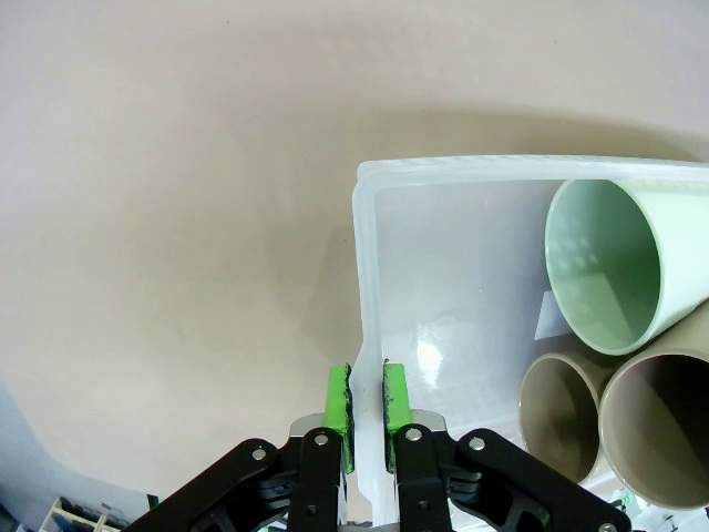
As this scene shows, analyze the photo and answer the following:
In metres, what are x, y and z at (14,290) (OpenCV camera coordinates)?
(-0.248, 0.012, 0.228)

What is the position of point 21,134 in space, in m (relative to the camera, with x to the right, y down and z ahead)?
(-0.210, -0.090, 0.187)

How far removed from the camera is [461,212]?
181mm

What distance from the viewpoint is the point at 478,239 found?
18.9 centimetres

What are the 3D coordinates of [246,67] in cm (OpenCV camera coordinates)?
(-5.4, -11.2, 19.2)

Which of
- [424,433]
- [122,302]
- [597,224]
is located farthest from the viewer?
[122,302]

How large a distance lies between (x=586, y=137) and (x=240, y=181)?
220mm

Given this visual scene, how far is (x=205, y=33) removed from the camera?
0.595ft

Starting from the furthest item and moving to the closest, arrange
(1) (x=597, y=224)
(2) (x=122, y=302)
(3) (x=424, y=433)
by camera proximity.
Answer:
(2) (x=122, y=302) → (1) (x=597, y=224) → (3) (x=424, y=433)

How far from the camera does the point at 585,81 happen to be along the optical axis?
8.04 inches

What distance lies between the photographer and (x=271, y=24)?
0.18 m

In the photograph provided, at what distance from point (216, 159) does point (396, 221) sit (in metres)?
0.11

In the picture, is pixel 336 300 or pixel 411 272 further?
pixel 336 300

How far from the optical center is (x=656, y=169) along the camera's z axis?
0.14m

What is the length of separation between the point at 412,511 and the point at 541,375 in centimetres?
16.8

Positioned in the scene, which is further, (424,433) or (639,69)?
(639,69)

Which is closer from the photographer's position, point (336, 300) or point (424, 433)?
point (424, 433)

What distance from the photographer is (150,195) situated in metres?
0.21

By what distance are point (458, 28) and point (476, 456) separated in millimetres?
210

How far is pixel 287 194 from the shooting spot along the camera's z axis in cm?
22.4

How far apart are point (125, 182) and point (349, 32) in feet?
0.50

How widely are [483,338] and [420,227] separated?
0.260ft

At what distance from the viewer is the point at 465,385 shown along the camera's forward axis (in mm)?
226
